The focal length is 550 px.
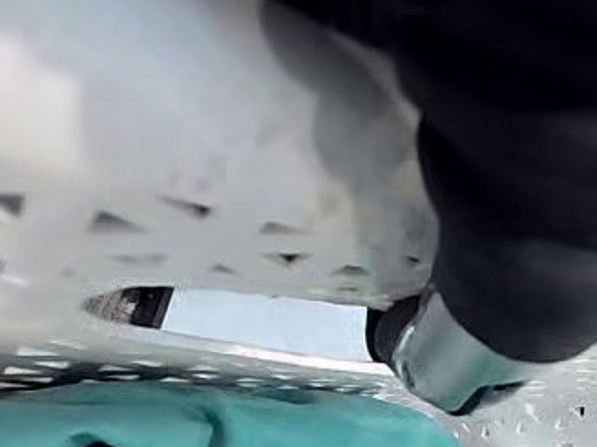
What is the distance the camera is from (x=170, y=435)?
0.401ft

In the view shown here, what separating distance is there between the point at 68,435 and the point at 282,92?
0.091m

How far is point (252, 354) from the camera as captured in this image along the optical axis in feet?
0.437

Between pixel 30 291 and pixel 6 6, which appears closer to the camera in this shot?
pixel 6 6

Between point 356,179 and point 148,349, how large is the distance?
73 millimetres

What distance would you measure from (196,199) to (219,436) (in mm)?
75

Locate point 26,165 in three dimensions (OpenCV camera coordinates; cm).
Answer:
(-2.8, -0.5, 6.5)

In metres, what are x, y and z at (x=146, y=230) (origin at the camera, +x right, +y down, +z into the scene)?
(-0.020, 0.002, 0.078)

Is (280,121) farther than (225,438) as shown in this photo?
No

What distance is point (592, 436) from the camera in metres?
0.187

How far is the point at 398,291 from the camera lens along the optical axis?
0.097 m

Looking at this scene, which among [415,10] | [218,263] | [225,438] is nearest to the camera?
[415,10]

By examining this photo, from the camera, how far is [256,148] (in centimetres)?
6.8

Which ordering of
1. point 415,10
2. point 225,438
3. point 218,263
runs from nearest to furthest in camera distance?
point 415,10 → point 218,263 → point 225,438

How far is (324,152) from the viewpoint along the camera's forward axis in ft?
0.224

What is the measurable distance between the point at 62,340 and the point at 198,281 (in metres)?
0.039

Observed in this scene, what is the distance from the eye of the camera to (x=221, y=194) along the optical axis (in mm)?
73

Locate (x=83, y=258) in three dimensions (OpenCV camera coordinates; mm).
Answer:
(-30, 6, 84)

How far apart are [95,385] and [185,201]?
72 millimetres

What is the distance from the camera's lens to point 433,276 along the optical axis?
0.080 meters

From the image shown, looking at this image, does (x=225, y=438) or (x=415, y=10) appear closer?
(x=415, y=10)

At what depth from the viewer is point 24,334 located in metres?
0.111

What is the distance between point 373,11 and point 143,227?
4.0cm
